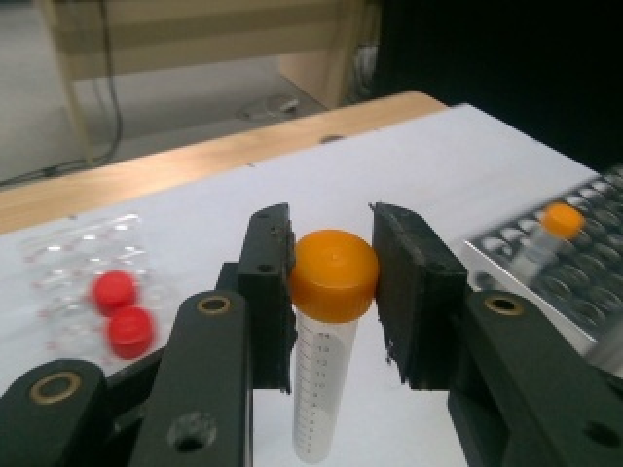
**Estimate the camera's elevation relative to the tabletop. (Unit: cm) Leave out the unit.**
28.0

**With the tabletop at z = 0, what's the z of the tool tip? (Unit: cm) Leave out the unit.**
20.0

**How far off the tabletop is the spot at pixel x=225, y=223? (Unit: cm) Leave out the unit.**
0.0

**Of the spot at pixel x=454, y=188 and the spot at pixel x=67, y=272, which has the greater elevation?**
spot at pixel x=67, y=272

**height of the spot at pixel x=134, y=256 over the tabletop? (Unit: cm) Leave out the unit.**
6.9

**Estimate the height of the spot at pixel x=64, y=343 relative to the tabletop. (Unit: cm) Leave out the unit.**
6.8

